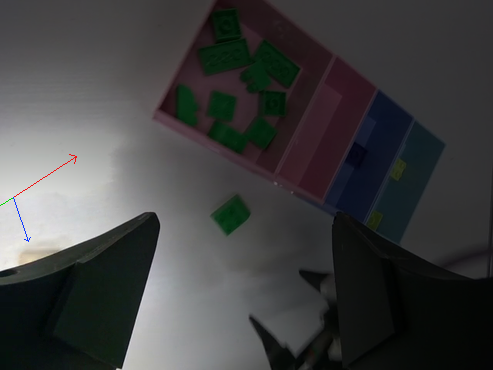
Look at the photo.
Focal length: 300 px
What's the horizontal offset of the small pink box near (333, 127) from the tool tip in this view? right 12.7 cm
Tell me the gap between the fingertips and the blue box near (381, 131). 38.0 cm
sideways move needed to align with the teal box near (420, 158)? right 27.1 cm
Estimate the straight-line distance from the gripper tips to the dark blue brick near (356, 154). 35.8 cm
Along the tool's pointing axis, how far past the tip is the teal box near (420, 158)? 24.8 cm
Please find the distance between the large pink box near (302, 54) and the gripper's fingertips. 31.1 cm
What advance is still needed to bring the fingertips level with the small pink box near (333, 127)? 25.8 cm
